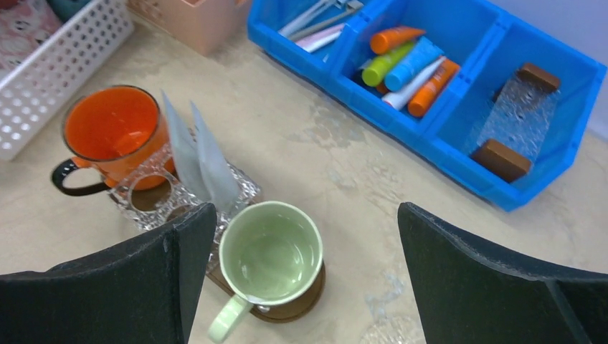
Say how far the tool tip is from the mug at pixel (x=115, y=125).
[A] 0.53 metres [B] 0.30 metres [C] 0.92 metres
-> B
how far do I still have to push forward to be even with the blue bin at pixel (x=486, y=39)
[A] 0.08 metres [B] 0.16 metres [C] 0.66 metres [D] 0.33 metres
-> D
how much left or right till im lined up with the blue bin at pixel (x=486, y=39)
[A] right 0.24 metres [B] left 0.24 metres
-> A
Along the approach direction, how far must the gripper still advance to reach the white basket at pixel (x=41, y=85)?
[A] 0.07 metres [B] 0.13 metres [C] 0.45 metres [D] 0.24 metres
-> D
